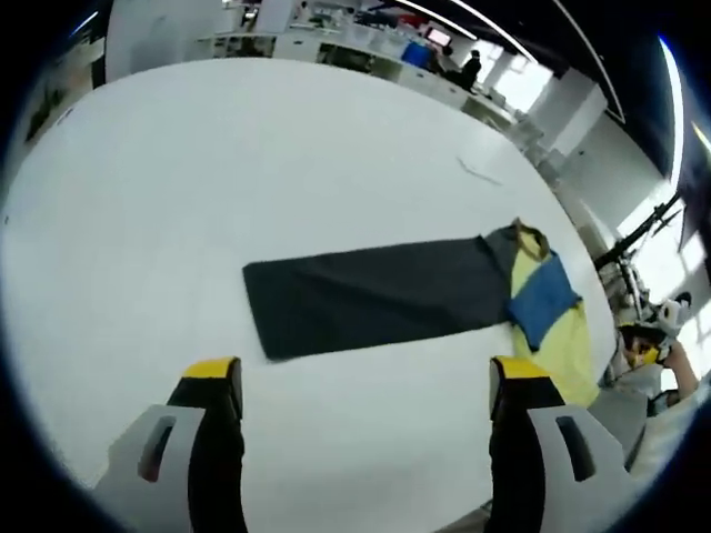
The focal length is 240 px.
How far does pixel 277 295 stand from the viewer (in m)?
0.190

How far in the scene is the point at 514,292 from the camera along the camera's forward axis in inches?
11.86

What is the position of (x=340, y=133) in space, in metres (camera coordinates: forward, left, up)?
(0.372, 0.043, 0.225)

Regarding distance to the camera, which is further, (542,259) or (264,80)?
(264,80)

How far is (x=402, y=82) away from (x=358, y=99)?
183.2cm

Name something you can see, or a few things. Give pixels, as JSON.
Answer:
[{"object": "white table", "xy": [167, 189]}]

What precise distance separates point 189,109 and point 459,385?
62.3 centimetres

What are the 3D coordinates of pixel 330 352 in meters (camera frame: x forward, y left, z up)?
(0.182, 0.028, -0.075)

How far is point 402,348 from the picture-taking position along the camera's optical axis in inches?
8.12

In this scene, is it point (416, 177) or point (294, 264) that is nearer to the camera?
point (294, 264)

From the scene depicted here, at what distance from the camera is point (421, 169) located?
15.58 inches

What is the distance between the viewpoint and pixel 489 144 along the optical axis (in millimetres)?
729

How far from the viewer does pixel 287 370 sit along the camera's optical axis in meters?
0.162

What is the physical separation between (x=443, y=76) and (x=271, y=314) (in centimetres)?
273.9

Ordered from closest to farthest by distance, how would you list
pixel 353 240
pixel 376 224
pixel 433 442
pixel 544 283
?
pixel 433 442
pixel 353 240
pixel 376 224
pixel 544 283

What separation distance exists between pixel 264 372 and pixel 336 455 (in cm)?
8.7

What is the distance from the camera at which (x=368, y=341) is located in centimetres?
19.7

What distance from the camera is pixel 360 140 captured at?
0.381 m
